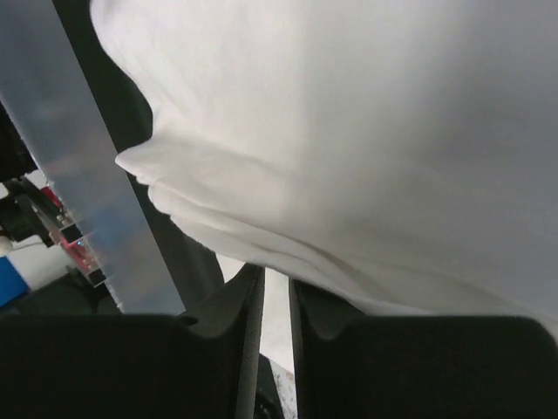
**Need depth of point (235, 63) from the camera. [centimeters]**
11.6 centimeters

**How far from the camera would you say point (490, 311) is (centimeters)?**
9.3 centimeters

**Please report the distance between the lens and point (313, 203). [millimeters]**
121 millimeters

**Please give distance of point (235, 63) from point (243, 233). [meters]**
0.063 meters

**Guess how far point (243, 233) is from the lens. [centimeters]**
13.7 centimeters

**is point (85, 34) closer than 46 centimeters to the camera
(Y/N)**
Y

